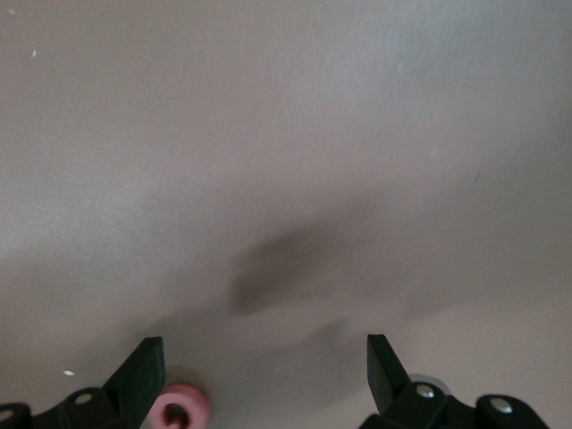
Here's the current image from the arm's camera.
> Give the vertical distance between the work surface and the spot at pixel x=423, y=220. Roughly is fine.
approx. 0 cm
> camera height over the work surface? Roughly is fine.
approx. 17 cm
